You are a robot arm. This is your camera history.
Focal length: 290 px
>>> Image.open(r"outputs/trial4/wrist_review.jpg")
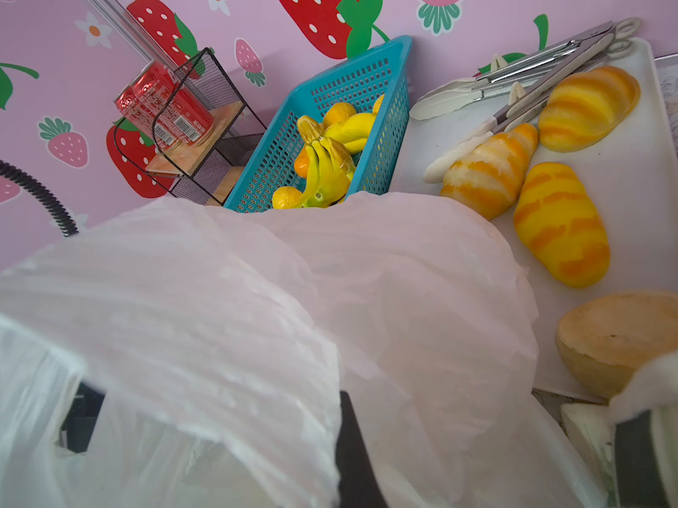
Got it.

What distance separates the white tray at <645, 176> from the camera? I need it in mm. ~254 millimeters
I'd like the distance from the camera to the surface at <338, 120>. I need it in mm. ~489 millimeters
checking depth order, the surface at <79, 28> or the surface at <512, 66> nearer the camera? the surface at <512, 66>
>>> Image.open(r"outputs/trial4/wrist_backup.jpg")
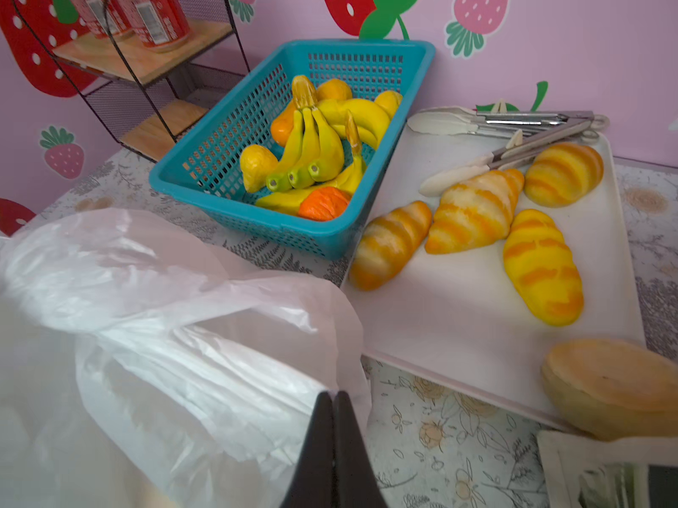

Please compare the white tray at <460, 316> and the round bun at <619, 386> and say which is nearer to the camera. the round bun
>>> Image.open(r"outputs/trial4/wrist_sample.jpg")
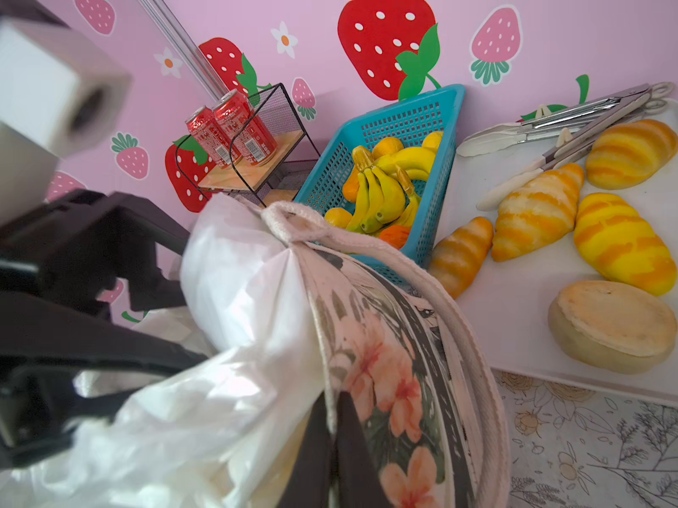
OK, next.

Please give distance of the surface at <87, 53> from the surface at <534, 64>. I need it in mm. ~527 millimeters
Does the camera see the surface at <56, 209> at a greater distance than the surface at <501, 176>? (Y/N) N
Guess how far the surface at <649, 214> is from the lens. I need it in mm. ~311 millimeters
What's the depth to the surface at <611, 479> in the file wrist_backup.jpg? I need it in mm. ~170 millimeters
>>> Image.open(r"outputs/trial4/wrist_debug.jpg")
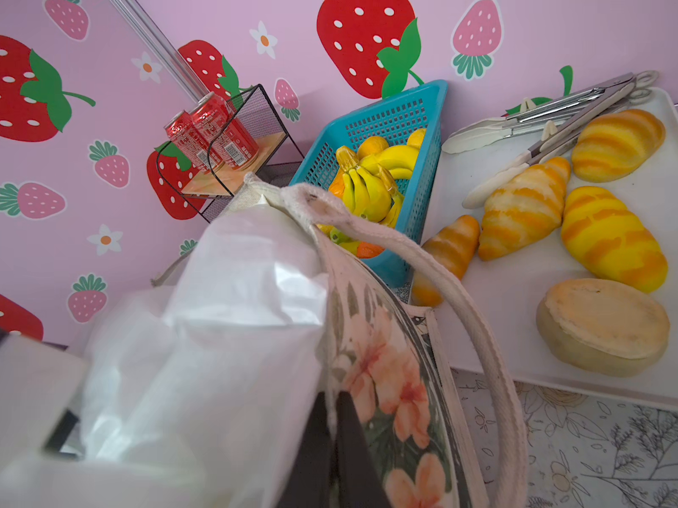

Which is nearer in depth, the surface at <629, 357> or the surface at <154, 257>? the surface at <629, 357>
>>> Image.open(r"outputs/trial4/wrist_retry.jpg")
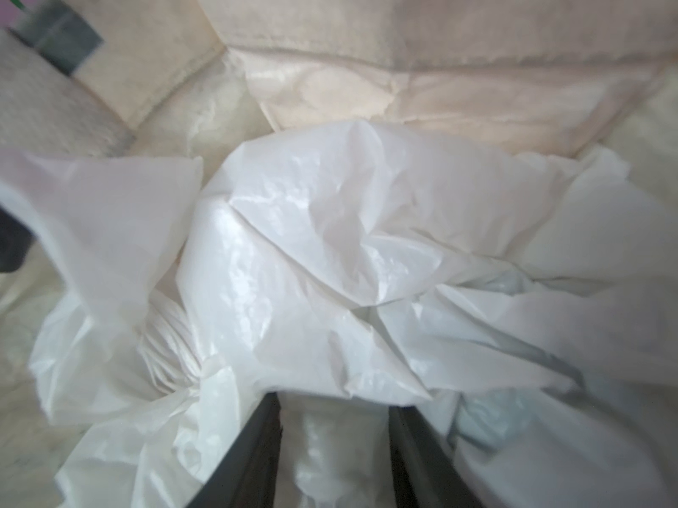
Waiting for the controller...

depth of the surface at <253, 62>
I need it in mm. ~85 millimeters
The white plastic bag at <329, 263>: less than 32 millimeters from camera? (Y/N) N
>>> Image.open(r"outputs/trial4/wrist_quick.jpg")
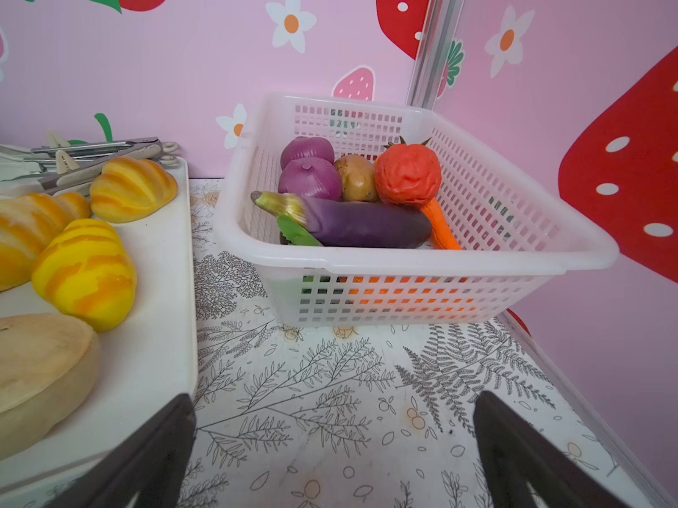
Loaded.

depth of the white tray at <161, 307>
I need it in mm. ~223 millimeters
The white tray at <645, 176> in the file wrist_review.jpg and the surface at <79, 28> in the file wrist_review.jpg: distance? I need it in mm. ~962 millimeters
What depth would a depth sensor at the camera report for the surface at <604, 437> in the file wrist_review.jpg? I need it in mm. ~179 millimeters
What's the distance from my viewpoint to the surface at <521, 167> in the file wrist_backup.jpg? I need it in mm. ~376 millimeters
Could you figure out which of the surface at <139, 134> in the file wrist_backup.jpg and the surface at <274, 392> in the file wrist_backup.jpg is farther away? the surface at <139, 134> in the file wrist_backup.jpg
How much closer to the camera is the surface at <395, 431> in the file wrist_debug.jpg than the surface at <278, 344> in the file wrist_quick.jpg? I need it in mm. 119 millimeters
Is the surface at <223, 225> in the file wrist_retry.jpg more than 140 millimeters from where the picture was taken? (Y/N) N
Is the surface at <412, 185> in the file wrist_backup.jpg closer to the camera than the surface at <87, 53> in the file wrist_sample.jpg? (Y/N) N
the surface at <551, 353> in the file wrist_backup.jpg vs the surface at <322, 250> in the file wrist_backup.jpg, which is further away the surface at <322, 250> in the file wrist_backup.jpg
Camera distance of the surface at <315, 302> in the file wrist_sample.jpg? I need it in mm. ~90 millimeters
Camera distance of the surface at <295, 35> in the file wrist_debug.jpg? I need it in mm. ~528 millimeters
